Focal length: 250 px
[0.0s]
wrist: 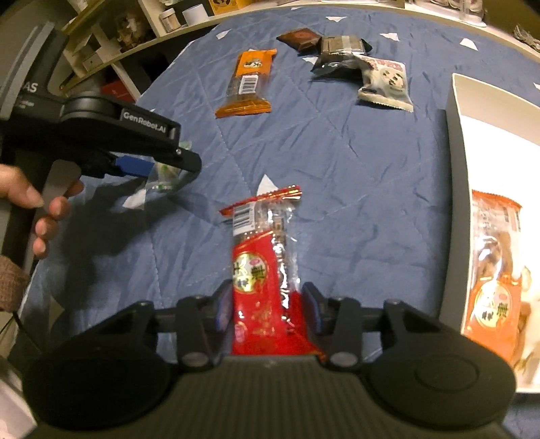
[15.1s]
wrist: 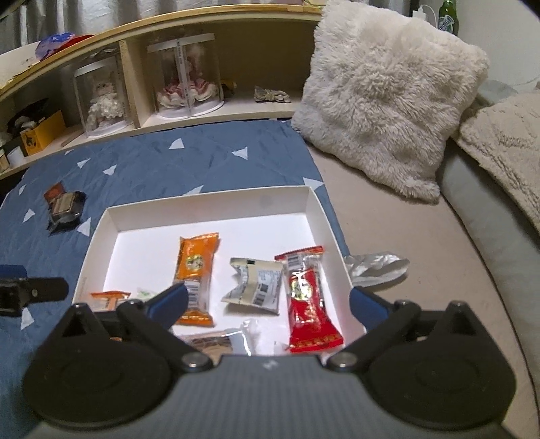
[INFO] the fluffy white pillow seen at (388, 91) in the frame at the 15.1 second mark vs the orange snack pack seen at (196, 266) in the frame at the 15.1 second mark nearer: The orange snack pack.
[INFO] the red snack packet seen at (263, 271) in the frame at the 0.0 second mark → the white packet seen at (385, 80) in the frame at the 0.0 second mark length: 22.7 centimeters.
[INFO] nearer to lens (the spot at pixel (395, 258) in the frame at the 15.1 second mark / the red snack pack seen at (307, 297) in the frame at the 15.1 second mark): The red snack pack seen at (307, 297) in the frame at the 15.1 second mark.
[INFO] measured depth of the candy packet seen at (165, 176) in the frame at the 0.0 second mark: 23.7 centimeters.
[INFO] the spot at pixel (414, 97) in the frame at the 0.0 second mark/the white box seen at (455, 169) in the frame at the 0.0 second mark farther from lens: The spot at pixel (414, 97) in the frame at the 0.0 second mark.
